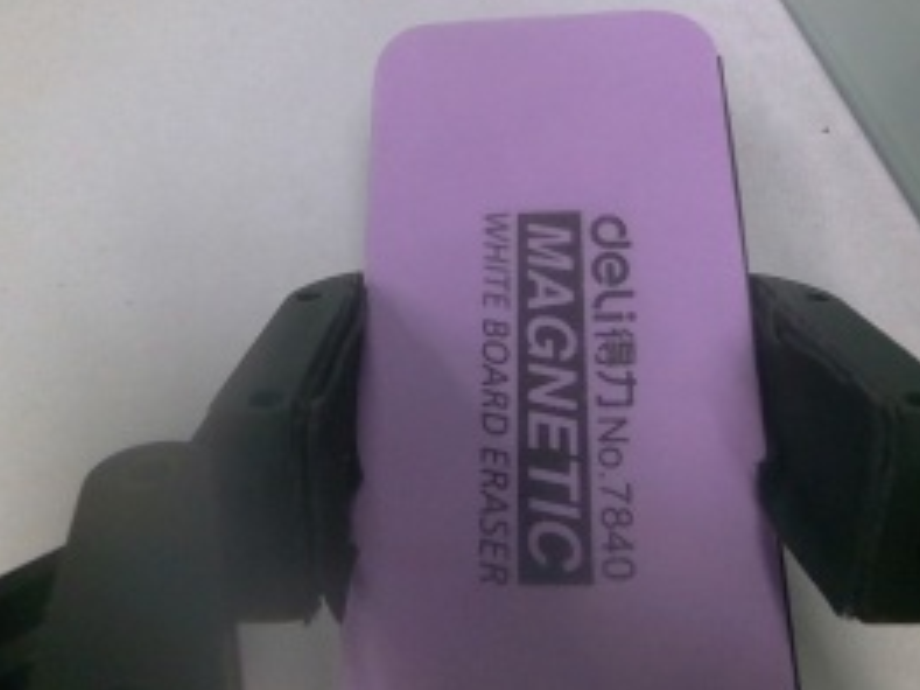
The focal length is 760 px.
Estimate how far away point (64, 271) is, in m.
0.14
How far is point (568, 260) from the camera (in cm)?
8.7
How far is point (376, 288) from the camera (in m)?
0.09
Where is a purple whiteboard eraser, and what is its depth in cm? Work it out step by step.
Position in the image: (564, 576)
Edge pixels: (365, 359), (753, 359)
Span in pixels = 753 − 365 = 388 px
True span ≈ 4.3 cm
Distance = focal length × true span ÷ span in pixels = 760 × 4.3 ÷ 388 = 8.4 cm
